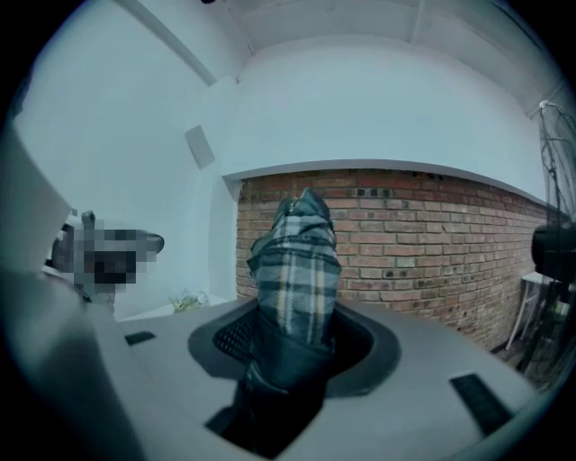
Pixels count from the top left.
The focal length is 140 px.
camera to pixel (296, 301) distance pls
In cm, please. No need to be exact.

Estimated at 8 centimeters.

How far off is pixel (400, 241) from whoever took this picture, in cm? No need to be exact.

Maybe 58 centimeters.

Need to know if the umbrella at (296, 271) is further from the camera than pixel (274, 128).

no

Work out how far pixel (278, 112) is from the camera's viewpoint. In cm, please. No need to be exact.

It's about 65 centimeters away.

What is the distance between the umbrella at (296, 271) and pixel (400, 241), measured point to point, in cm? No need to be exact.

Around 75 centimeters.

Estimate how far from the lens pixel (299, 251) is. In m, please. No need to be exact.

Approximately 0.08 meters.

